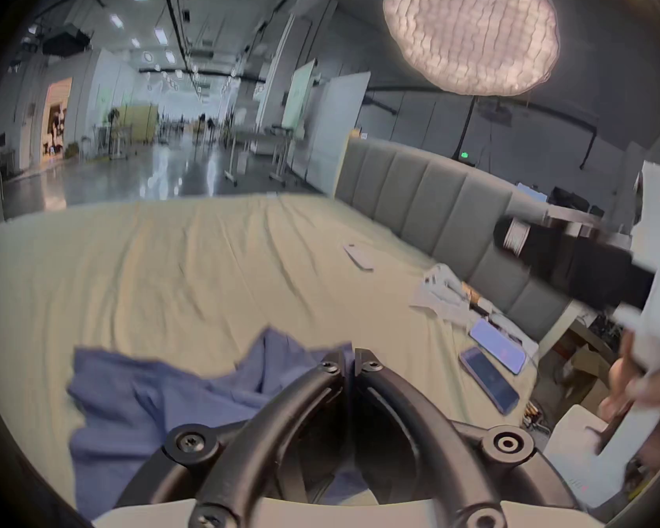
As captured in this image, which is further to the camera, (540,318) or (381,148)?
(381,148)

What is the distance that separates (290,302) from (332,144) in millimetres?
2886

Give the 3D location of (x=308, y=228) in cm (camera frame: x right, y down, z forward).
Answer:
(-7.4, -11.7, 73.6)

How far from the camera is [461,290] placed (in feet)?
1.868

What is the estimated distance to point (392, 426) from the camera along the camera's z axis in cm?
6.1

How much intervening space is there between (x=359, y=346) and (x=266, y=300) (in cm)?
18.9

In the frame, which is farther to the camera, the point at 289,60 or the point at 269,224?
the point at 289,60

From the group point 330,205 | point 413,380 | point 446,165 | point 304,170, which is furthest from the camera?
point 304,170

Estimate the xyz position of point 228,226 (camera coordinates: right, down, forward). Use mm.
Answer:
(-306, -109, 626)

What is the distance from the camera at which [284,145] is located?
3.098 m

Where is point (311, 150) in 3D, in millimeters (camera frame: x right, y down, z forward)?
(-329, -1815, 3305)

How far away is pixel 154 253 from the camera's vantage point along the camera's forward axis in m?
0.424

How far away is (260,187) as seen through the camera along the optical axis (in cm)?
278.4

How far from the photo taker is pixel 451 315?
48.9 centimetres

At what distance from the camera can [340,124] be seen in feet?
8.416

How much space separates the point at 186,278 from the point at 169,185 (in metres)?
2.742

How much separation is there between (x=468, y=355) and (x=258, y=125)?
6.109 m

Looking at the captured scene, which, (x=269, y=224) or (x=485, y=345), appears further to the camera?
(x=269, y=224)

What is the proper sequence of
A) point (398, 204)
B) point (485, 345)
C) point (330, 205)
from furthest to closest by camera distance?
point (330, 205) → point (398, 204) → point (485, 345)

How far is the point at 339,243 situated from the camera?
2.270 ft

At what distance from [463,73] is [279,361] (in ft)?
4.292

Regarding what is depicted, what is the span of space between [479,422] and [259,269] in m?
0.523

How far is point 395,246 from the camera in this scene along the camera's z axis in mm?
765
